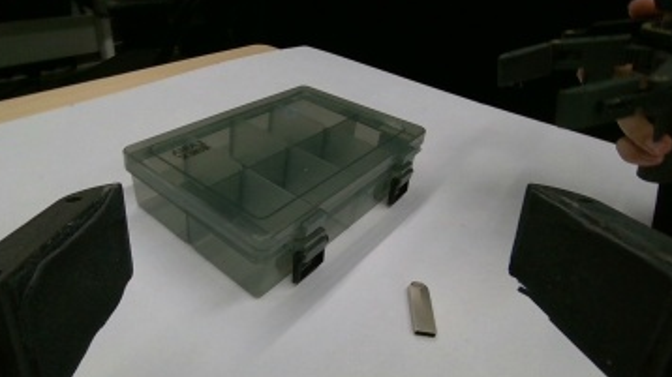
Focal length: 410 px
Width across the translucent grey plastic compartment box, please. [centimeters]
around 20.6 centimeters
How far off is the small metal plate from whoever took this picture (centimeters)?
around 23.6 centimeters
